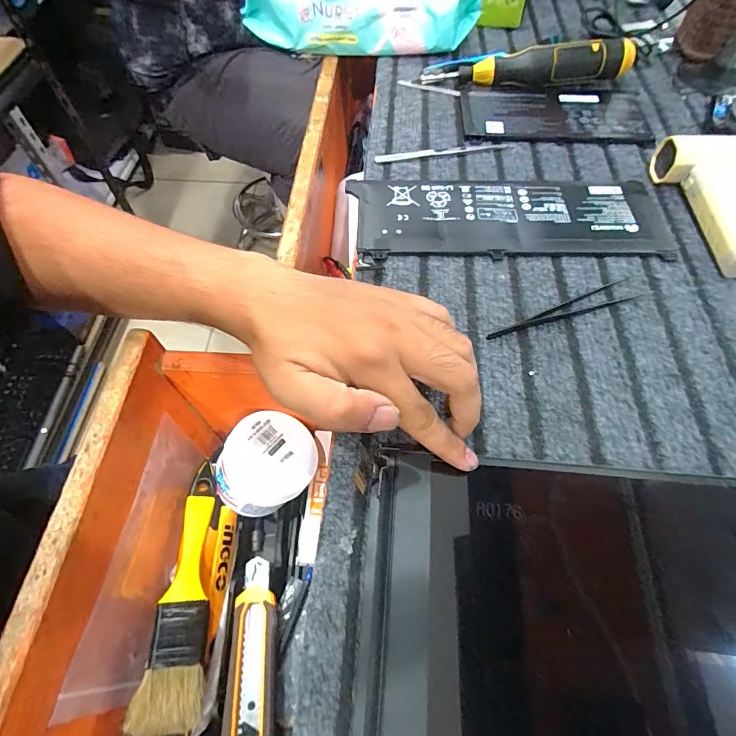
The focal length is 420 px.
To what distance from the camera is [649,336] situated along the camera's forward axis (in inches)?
11.87

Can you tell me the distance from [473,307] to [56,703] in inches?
14.02

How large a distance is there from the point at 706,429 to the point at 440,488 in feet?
2.92

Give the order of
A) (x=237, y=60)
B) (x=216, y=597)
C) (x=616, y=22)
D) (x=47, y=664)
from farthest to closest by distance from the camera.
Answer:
(x=237, y=60) → (x=616, y=22) → (x=216, y=597) → (x=47, y=664)

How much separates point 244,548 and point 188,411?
140mm

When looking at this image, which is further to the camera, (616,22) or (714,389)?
(616,22)

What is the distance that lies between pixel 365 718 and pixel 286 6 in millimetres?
663

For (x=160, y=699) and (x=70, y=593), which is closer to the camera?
(x=70, y=593)

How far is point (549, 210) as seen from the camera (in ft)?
1.18

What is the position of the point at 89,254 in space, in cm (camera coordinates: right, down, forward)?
(-17.5, -7.1, 26.1)

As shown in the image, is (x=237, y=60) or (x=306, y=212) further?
(x=237, y=60)

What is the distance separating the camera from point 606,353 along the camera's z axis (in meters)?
0.29

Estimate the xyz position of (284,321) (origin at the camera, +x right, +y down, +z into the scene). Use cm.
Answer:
(-4.4, -2.5, 22.1)

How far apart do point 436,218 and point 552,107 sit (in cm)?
22.3

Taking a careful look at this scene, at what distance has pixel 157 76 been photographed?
35.15 inches

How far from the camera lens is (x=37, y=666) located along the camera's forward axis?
0.22 meters

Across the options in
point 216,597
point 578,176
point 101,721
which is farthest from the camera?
point 578,176

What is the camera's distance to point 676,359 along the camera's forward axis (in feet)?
0.95

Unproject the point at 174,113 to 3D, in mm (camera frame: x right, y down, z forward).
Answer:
(-434, -572, 934)

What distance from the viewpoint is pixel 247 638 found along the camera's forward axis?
32.1 cm

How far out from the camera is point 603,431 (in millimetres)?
265

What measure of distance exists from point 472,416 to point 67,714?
0.963ft

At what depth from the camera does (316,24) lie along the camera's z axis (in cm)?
48.4
